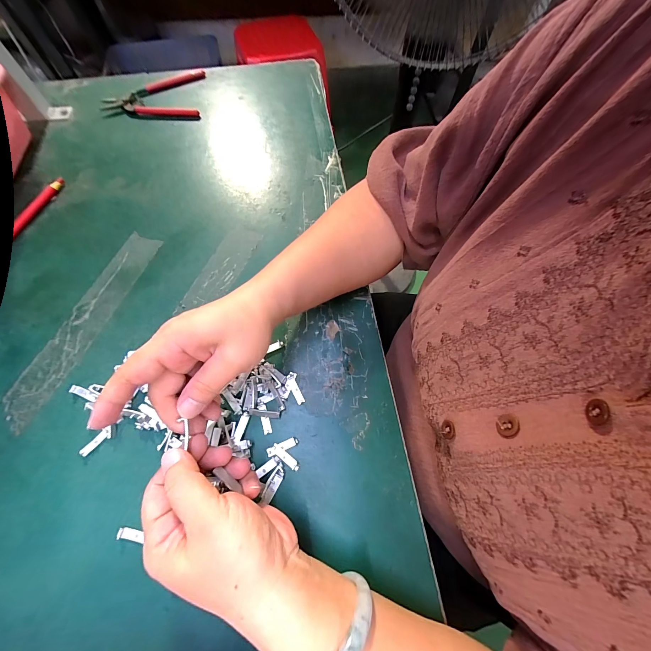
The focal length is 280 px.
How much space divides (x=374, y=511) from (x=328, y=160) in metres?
0.43

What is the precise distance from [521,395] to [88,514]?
346 millimetres

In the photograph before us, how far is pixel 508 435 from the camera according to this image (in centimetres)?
16.6

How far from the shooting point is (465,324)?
201 millimetres

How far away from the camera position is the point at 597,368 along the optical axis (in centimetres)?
14.5

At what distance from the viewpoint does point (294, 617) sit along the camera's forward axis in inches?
5.81

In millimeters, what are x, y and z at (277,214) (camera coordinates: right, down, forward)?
(-62, -142, 363)

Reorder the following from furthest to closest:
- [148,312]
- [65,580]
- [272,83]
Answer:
[272,83]
[148,312]
[65,580]

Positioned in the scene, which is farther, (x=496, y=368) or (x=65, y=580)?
(x=65, y=580)

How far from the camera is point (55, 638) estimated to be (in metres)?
0.21

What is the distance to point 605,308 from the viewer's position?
0.458 feet

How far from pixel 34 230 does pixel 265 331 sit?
14.34 inches

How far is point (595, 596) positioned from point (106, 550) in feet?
1.05

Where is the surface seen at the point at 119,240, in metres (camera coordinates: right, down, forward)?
(-0.252, -0.105, 0.347)

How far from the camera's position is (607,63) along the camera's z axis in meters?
0.13

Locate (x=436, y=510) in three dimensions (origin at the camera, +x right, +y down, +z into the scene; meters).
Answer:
(0.106, 0.177, 0.271)

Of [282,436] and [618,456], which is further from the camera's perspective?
[282,436]

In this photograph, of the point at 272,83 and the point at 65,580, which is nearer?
the point at 65,580

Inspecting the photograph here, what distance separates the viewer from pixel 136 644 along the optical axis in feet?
0.67

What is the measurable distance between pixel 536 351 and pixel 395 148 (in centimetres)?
22.1

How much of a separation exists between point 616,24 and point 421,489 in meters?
0.34

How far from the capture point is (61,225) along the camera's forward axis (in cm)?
35.4

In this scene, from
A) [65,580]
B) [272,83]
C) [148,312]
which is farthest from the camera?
[272,83]
